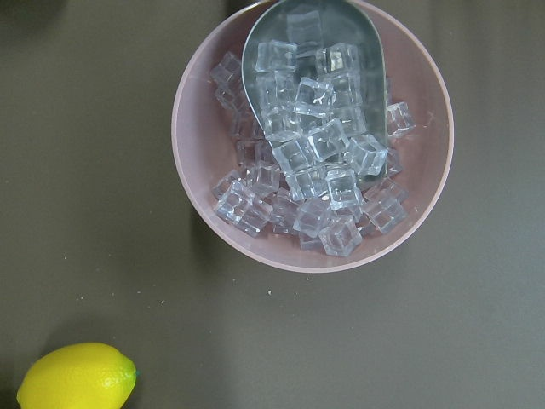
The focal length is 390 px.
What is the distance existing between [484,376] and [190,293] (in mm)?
289

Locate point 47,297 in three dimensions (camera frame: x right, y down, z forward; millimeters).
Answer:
(-208, 87, 361)

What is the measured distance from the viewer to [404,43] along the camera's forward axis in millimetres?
290

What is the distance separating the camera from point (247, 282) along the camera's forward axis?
1.209 ft

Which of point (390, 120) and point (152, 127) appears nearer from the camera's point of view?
point (390, 120)

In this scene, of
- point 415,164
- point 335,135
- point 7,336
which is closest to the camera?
point 335,135

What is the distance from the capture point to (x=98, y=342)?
36.1 centimetres

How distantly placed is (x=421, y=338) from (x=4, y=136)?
434 millimetres

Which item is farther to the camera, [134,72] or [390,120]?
[134,72]

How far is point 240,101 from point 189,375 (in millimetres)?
251

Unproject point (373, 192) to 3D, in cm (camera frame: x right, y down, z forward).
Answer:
(7.9, -0.8, 31.2)

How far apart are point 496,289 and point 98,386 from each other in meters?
0.363

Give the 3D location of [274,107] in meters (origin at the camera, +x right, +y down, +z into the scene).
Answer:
(0.001, -0.070, 0.288)

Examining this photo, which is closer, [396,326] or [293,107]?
[293,107]

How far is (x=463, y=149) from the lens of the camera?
381mm

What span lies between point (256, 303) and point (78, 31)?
1.009 feet

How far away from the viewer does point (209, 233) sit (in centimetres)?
37.0

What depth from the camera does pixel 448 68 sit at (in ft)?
1.259

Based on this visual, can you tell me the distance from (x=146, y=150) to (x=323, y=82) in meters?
0.180

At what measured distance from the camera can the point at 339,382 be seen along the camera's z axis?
0.368m

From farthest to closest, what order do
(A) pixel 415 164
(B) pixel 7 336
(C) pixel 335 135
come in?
1. (B) pixel 7 336
2. (A) pixel 415 164
3. (C) pixel 335 135

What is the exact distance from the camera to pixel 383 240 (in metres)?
0.293

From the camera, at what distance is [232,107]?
0.333m
